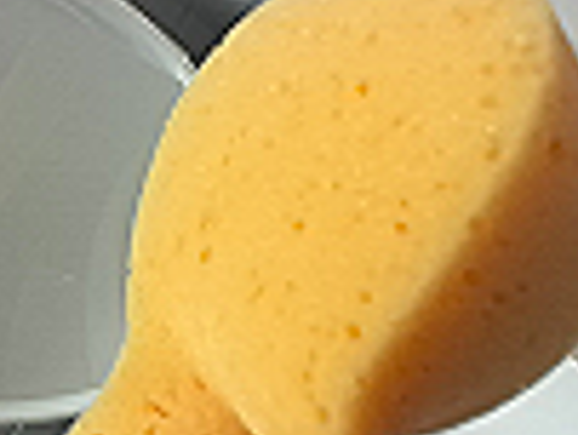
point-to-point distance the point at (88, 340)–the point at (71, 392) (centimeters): 5.1
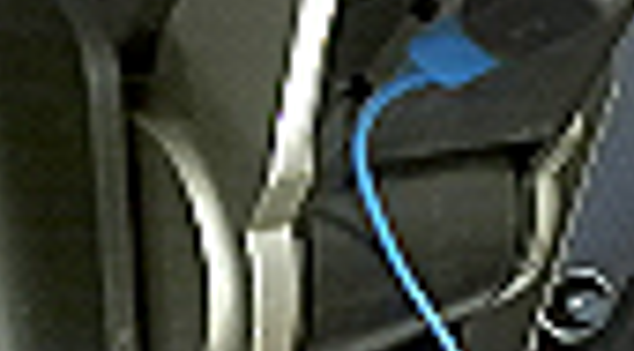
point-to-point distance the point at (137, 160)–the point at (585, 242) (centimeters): 117.4
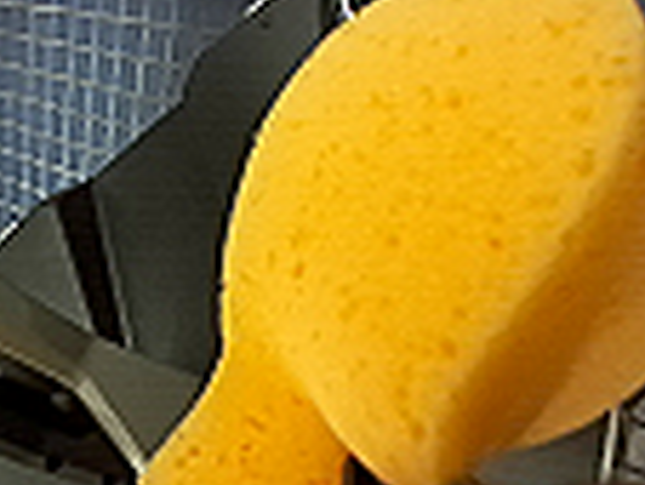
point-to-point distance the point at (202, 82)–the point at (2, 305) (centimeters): 19.6
